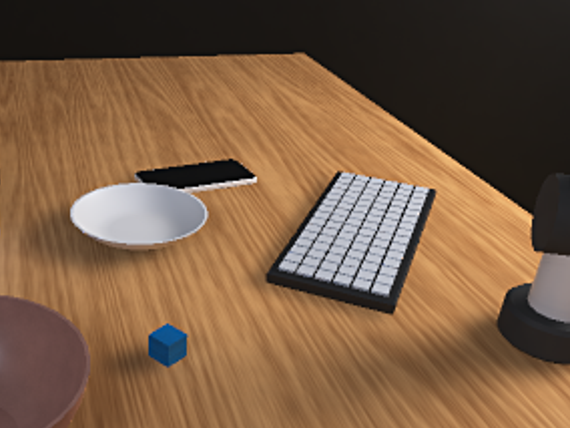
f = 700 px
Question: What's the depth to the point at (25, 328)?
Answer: roughly 53.5 centimeters

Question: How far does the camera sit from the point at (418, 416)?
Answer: roughly 57.6 centimeters

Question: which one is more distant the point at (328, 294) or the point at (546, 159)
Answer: the point at (546, 159)

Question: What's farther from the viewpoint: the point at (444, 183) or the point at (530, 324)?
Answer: the point at (444, 183)

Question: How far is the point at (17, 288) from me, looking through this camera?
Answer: roughly 67.1 centimeters

